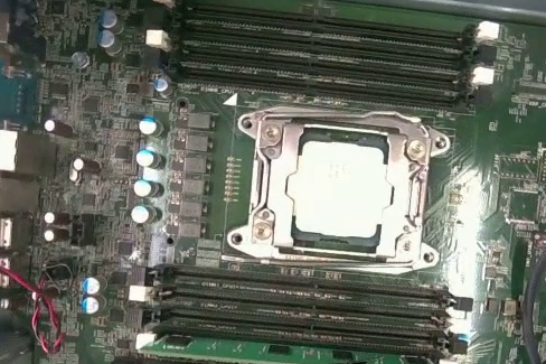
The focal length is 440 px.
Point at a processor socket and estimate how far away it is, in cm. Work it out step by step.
Pixel: (338, 194)
Edges: (252, 179), (425, 195)
Apparent size = sqrt((425 - 252)^2 + (195 - 179)^2) = 174 px
Actual size ≈ 8.3 cm
Distance from the camera = focal length * actual size / apparent size = 440 * 8.3 / 174 = 21.0 cm
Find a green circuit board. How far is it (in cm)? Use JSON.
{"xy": [517, 180], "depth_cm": 21.7}
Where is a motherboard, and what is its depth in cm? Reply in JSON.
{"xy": [293, 186], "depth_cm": 20.8}
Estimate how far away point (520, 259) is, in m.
0.219
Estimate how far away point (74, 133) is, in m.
0.210
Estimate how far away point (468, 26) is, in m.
0.206
